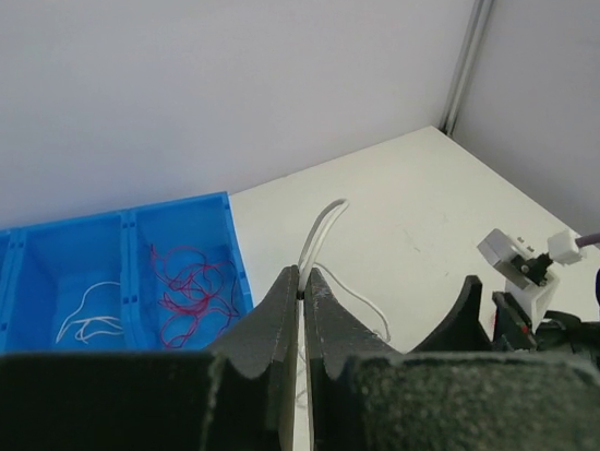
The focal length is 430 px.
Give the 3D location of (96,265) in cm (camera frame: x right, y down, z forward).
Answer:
(-33.3, 6.6, 70.1)

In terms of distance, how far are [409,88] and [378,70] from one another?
0.11 meters

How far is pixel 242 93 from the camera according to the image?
71.3 cm

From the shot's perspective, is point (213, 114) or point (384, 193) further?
point (384, 193)

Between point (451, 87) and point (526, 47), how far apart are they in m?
0.19

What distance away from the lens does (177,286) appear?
0.69 metres

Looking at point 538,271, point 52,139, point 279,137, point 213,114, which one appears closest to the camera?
point 538,271

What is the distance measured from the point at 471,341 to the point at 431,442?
42.2 cm

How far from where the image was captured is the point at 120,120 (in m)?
0.64

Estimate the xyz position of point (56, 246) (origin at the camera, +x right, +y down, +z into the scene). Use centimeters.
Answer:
(-37.1, 3.1, 65.2)

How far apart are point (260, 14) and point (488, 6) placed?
48.7cm

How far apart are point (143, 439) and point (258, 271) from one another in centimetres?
68.8

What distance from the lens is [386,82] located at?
0.86 metres

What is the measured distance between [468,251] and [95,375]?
2.559ft

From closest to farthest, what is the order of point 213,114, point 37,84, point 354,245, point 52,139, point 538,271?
point 538,271
point 37,84
point 52,139
point 213,114
point 354,245

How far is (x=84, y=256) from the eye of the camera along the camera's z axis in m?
0.68

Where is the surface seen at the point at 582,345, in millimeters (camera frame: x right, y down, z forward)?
(229, 97, 341)

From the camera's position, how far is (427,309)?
0.66m

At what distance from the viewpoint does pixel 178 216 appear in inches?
26.88

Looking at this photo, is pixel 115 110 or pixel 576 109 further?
pixel 576 109

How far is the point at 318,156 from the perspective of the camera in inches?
35.49

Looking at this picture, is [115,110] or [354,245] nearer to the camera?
[115,110]

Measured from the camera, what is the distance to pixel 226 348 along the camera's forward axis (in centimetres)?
7.9
